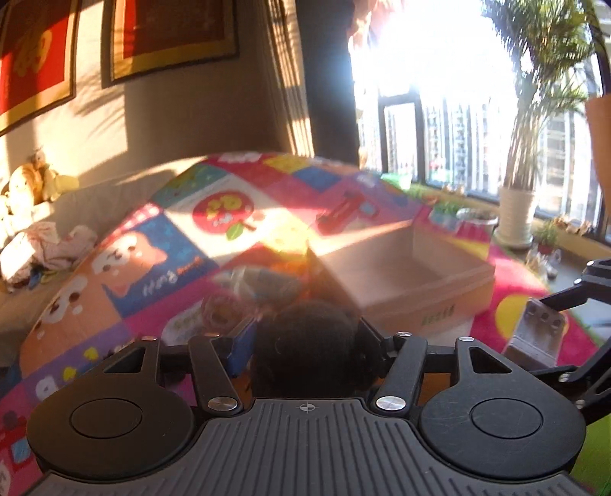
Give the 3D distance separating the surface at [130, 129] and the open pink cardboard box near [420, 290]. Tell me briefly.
~151.2 centimeters
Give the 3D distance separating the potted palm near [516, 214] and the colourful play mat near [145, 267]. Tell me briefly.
~200.4 centimeters
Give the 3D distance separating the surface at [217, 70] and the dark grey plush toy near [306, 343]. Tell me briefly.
~155.0 centimeters
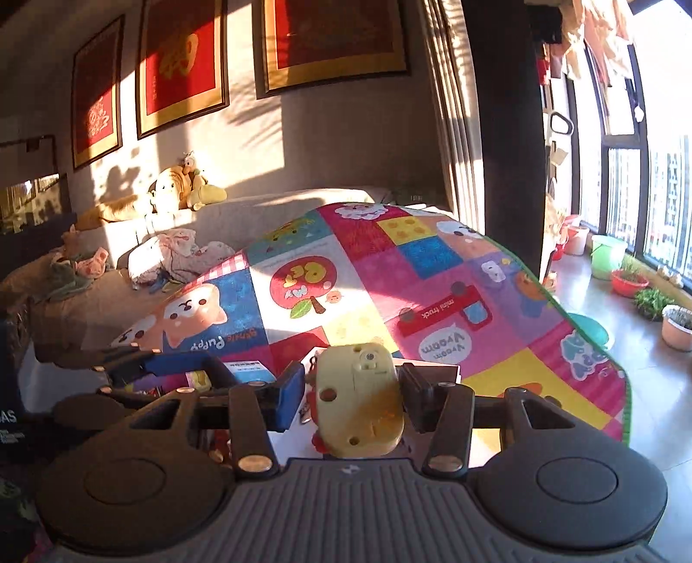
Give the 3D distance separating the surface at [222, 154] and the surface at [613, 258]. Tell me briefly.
~278.8 centimeters
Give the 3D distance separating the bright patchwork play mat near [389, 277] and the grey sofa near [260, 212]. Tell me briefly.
~92.6 centimeters
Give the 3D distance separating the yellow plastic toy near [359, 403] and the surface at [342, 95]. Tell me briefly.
~150.5 centimeters
